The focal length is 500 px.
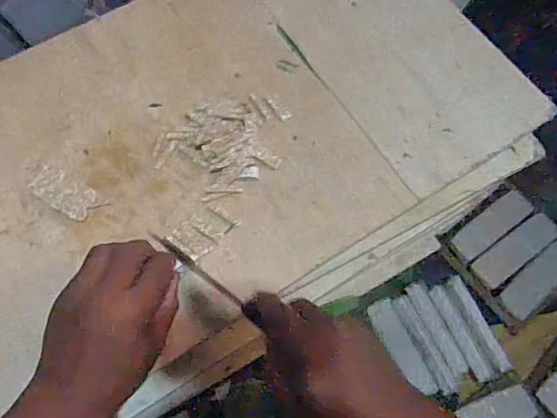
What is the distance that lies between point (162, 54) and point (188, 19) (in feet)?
0.18

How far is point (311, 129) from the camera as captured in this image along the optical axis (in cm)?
55.0

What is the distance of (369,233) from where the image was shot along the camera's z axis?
0.51 meters

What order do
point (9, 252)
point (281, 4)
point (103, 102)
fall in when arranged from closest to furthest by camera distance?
point (9, 252), point (103, 102), point (281, 4)

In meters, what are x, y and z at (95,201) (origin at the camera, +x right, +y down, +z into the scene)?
(-0.186, -0.008, 0.508)

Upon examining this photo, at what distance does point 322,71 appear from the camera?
1.913 feet

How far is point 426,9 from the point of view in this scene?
610 millimetres

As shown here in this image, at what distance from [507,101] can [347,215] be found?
0.23 metres

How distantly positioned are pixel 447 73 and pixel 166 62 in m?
0.32

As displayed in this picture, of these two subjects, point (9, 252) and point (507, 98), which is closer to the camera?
point (9, 252)

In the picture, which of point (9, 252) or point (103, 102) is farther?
point (103, 102)

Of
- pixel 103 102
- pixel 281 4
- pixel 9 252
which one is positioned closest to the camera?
pixel 9 252

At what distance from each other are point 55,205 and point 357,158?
1.032ft

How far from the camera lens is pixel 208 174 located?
51.8 centimetres

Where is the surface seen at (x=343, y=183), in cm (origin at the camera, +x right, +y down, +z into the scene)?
(6.7, -2.7, 52.6)

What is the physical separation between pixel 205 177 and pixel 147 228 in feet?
0.26

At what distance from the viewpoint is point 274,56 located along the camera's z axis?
1.923 ft

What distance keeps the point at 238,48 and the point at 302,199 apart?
203 mm

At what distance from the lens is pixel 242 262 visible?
0.49 meters

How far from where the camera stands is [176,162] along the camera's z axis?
20.70 inches

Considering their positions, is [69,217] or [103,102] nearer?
[69,217]

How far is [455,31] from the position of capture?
0.60m

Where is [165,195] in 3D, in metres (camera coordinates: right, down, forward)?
(-0.117, -0.014, 0.515)
